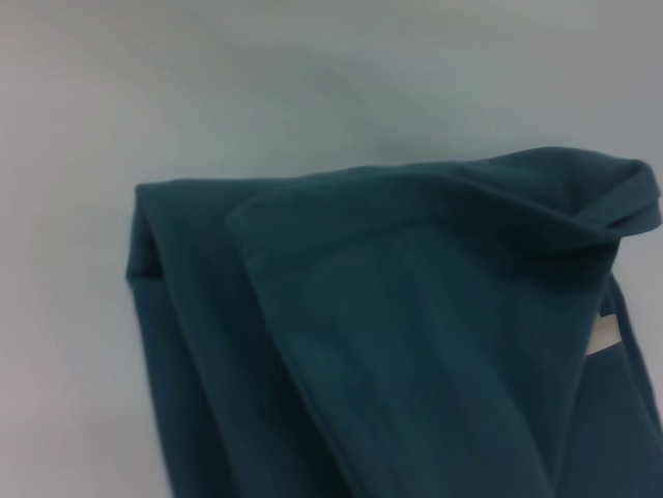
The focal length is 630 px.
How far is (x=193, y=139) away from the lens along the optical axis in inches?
9.54

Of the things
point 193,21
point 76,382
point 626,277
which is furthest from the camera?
point 626,277

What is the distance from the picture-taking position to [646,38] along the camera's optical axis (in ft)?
1.390

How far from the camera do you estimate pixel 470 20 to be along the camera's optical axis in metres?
0.344

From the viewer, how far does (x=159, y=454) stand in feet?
0.650

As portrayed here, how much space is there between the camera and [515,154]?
0.307 meters

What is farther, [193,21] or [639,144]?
[639,144]

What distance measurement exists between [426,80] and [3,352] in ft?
0.726

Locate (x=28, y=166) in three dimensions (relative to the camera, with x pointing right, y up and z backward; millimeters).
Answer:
(-103, 28, -211)

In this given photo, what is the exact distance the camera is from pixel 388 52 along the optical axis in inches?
12.09

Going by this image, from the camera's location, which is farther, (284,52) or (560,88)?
(560,88)

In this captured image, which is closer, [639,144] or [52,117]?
[52,117]

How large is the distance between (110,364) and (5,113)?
0.092 metres

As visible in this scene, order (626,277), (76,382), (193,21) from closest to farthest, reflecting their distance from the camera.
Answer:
(76,382) → (193,21) → (626,277)

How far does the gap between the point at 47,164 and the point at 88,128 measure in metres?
0.021

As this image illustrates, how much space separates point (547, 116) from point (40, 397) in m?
0.282

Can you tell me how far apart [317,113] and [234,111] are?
3.8 centimetres

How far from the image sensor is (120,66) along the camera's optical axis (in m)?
0.239

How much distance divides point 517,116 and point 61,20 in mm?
222

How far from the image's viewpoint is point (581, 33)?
0.390 metres

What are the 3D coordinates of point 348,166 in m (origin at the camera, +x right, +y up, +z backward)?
(0.005, 0.037, -0.271)

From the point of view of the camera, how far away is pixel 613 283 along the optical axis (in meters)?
0.317

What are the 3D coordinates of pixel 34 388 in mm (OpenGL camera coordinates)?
(-91, -41, -189)
